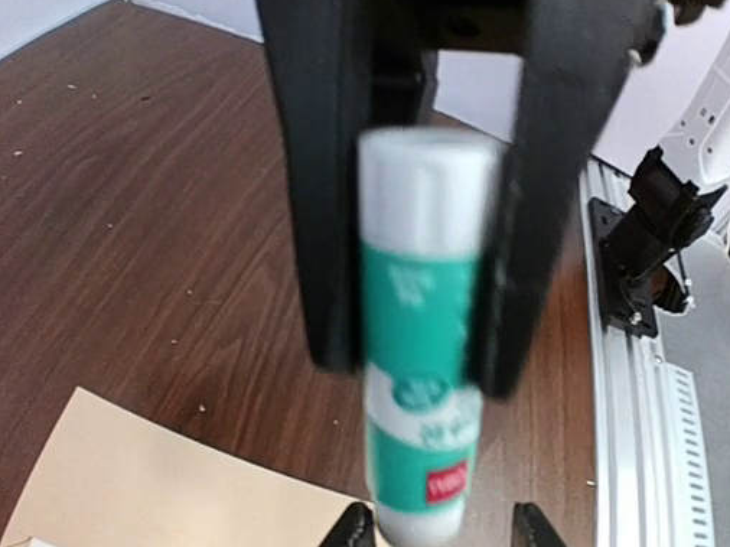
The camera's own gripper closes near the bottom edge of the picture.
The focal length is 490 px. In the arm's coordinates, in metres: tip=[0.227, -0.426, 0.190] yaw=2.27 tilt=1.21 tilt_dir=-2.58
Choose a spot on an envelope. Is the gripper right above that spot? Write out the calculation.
Envelope: pixel (129, 497)
Where the gripper would land: (443, 524)
Offset right in the image ≈ -0.113 m
Offset up in the image ≈ 0.027 m
Image right, in the arm's axes = (cos(yaw), sin(yaw)) = (cos(2.27), sin(2.27)) = (-0.644, 0.765)
Image up, in the arm's axes = (-sin(yaw), cos(yaw)) = (-0.765, -0.644)
Move = offset right · image right + offset up · image up = -0.113 · (-0.644, 0.765) + 0.027 · (-0.765, -0.644) = (0.052, -0.104) m
Target = tip + move = (0.227, -0.426) + (0.052, -0.104) = (0.279, -0.530) m
Length of the move = √(0.052² + (-0.104)²) = 0.116 m
Lined up (within 0.02 m)? 0.116 ≥ 0.02, so no
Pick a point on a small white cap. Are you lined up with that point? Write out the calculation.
Small white cap: pixel (427, 178)
Where the gripper would land: (443, 524)
Offset right in the image ≈ -0.027 m
Offset up in the image ≈ 0.020 m
Image right, in the arm's axes = (cos(yaw), sin(yaw)) = (cos(2.27), sin(2.27)) = (-0.644, 0.765)
Image up, in the arm's axes = (-sin(yaw), cos(yaw)) = (-0.765, -0.644)
Move = offset right · image right + offset up · image up = -0.027 · (-0.644, 0.765) + 0.020 · (-0.765, -0.644) = (0.002, -0.034) m
Target = tip + move = (0.227, -0.426) + (0.002, -0.034) = (0.229, -0.460) m
Length of the move = √(0.002² + (-0.034)²) = 0.034 m
Lined up (within 0.02 m)? 0.034 ≥ 0.02, so no
